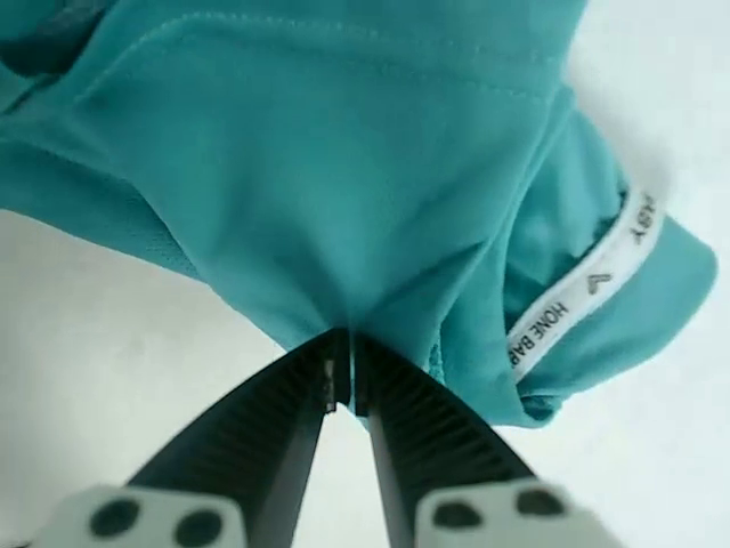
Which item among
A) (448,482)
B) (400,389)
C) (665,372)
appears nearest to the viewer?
(448,482)

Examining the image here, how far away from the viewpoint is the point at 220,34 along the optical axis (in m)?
0.117

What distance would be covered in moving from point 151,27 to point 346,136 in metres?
0.050

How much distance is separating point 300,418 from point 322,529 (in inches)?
5.31

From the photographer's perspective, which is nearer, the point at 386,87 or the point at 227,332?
the point at 386,87

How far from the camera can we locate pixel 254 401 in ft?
0.340

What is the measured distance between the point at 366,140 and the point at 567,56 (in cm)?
4.9

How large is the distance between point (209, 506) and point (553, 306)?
8.8cm

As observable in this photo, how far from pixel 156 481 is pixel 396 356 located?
0.060 meters

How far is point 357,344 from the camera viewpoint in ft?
0.436

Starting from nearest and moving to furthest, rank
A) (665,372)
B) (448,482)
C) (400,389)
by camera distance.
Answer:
(448,482) → (400,389) → (665,372)

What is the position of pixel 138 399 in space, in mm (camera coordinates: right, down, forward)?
(-84, 44, 183)

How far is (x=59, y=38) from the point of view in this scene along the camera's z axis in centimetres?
12.0

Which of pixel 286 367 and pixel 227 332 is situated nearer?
pixel 286 367

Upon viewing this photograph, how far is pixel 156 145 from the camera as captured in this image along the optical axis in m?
0.129

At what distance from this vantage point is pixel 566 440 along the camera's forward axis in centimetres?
17.6

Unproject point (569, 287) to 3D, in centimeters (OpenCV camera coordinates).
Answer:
(4.6, 0.3, 12.3)

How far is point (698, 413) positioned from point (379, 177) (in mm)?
130

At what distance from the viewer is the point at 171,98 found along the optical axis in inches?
4.93

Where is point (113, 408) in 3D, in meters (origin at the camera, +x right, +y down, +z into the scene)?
(-0.095, 0.048, 0.186)

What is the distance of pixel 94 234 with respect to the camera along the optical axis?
0.141 metres

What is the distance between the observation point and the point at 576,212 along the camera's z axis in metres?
0.118

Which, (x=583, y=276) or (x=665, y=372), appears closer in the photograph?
(x=583, y=276)
